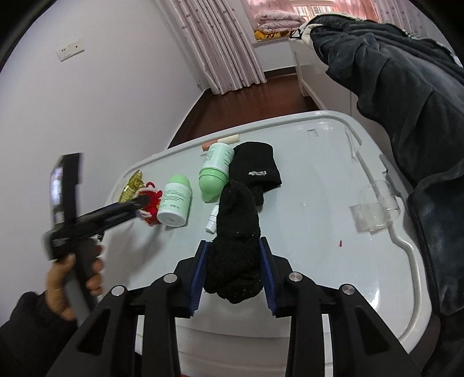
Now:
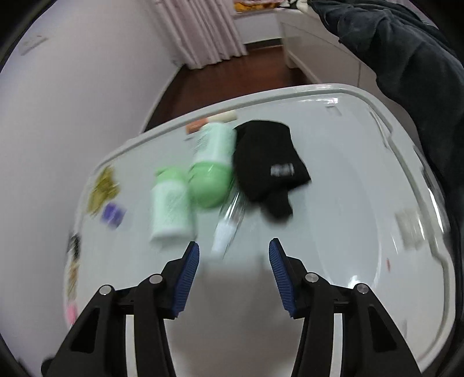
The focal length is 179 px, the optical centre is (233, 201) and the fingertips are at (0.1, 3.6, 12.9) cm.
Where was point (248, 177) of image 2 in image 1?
[233, 178]
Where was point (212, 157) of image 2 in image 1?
[213, 165]
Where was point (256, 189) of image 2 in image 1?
[237, 185]
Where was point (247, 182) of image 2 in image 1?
[231, 182]
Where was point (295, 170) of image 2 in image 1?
[268, 175]
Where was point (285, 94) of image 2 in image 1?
[281, 121]
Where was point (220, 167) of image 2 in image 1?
[218, 172]
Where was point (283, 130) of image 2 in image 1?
[267, 148]
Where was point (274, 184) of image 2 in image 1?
[250, 183]
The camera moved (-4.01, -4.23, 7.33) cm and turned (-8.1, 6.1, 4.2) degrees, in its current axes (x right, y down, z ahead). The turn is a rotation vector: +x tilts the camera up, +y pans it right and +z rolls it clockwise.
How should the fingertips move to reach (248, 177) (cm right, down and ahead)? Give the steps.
Match in image 1: (233, 178)
Lens distortion: small
Corrected for the turn = (233, 178) rotated by (8.1, -6.1, -4.2) degrees = (211, 152)
Disparity in x = 211 - 248 = -37 px
Pixels from centre = 211 - 233 = -22 px
Depth = (focal length * move right - pixels from centre * move ahead) / disparity = (179 * (-4.01) - (-22) * 7.33) / (-37) = (-717.79 - (-161.26)) / (-37) = -556.53 / (-37) = 15.0 cm
Right of the camera = (x - centre x) * depth / focal length = (248 - 233) * 15.0 / 179 = 1.3 cm
Down from the camera = (y - centre y) * depth / focal length = (177 - 201) * 15.0 / 179 = -2.0 cm
Offset = (right, down, depth) - fingertips = (1.3, -2.0, 15.0) - (0.1, 3.6, 12.9) = (1.2, -5.6, 2.1) cm
Between the fingers? no
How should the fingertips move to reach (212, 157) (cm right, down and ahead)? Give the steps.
Match in image 1: (213, 165)
Lens distortion: small
Corrected for the turn = (213, 165) rotated by (8.1, -6.1, -4.2) degrees = (188, 139)
Disparity in x = 188 - 212 = -24 px
Pixels from centre = 188 - 233 = -45 px
Depth = (focal length * move right - pixels from centre * move ahead) / disparity = (179 * (-4.01) - (-45) * 7.33) / (-24) = (-717.79 - (-329.85)) / (-24) = -387.94 / (-24) = 16.2 cm
Right of the camera ≈ -2.0 cm
Down from the camera ≈ -4.1 cm
Offset = (right, down, depth) - fingertips = (-2.0, -4.1, 16.2) - (0.1, 3.6, 12.9) = (-2.1, -7.7, 3.3) cm
Between the fingers? no
